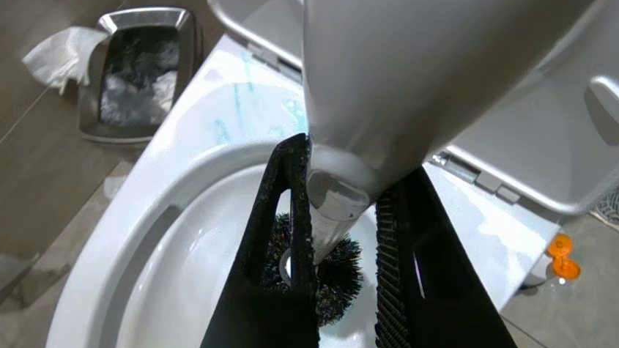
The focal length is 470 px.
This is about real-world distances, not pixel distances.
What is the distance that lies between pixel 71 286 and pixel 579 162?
0.48 meters

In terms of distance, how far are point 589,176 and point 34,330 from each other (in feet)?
3.21

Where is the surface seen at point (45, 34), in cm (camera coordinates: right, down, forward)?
(-39.6, -21.0, 69.1)

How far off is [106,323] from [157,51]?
47.3cm

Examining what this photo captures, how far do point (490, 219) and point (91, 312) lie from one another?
0.41m

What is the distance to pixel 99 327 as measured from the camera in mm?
484

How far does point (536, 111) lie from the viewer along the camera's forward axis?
33.3cm

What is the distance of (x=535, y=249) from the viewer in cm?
43.4

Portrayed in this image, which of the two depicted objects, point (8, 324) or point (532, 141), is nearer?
point (532, 141)

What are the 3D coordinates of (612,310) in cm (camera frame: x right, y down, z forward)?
(49.4, 22.2, 77.8)

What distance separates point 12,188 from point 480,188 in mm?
760

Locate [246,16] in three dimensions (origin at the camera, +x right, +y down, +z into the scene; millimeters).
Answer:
(-63, -156, 463)

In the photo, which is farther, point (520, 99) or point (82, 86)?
point (82, 86)

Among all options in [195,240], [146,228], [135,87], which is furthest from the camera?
[135,87]

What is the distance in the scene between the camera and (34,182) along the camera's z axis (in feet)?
2.73

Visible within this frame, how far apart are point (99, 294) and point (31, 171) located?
451 mm

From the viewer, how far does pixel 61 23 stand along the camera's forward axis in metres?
0.70

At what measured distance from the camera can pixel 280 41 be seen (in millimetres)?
462

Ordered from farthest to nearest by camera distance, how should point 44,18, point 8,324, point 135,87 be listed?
point 8,324, point 135,87, point 44,18

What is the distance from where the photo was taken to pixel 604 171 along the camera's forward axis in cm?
34.1

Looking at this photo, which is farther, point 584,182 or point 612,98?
point 584,182

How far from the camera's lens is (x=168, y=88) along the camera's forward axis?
2.617ft

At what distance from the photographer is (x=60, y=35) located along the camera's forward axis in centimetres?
70.6
